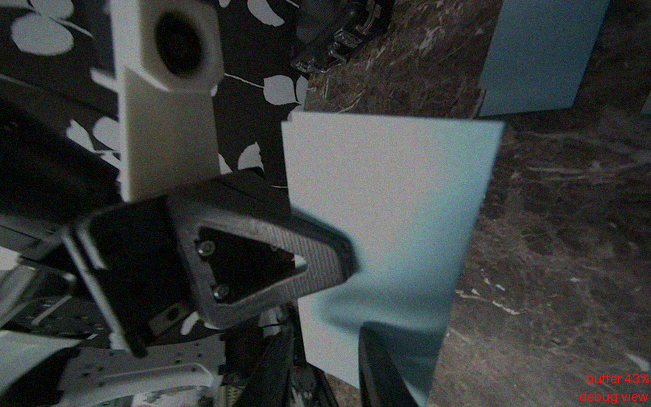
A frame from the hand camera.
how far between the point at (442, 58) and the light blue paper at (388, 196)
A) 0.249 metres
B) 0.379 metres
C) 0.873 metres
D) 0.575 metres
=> A)
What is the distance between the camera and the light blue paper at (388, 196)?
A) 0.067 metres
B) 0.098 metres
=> A)
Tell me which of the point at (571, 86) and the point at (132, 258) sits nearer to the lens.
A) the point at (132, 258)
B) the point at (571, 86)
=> A)
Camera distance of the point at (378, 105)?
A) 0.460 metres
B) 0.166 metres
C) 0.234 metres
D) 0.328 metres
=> D)
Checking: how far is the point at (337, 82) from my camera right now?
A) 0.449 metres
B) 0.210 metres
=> A)
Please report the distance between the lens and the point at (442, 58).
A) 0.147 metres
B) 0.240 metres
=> B)
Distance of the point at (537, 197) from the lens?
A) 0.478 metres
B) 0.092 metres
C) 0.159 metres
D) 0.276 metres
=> C)
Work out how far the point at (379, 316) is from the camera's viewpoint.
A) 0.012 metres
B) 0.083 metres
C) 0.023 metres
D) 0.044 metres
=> B)
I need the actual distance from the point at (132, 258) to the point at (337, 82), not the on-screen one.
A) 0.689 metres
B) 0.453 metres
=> B)
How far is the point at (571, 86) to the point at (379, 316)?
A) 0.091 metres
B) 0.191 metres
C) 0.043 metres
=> B)
